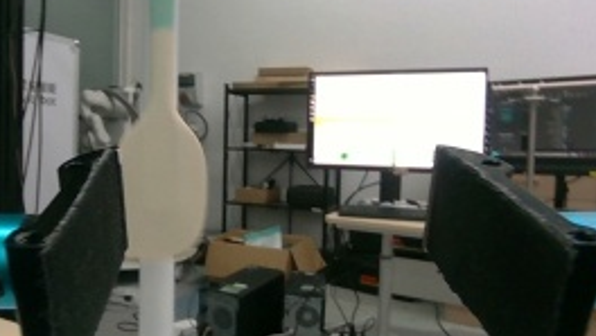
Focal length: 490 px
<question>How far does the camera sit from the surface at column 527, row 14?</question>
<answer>Its depth is about 2.773 m.</answer>
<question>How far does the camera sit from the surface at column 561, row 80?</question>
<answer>Its depth is about 1.712 m.</answer>
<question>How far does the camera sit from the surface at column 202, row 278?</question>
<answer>Its depth is about 2.677 m.</answer>
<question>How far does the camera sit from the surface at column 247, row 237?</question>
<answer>Its depth is about 2.828 m.</answer>
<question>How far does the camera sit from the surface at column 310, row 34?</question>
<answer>Its depth is about 3.212 m.</answer>
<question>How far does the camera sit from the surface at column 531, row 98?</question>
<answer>Its depth is about 1.638 m.</answer>
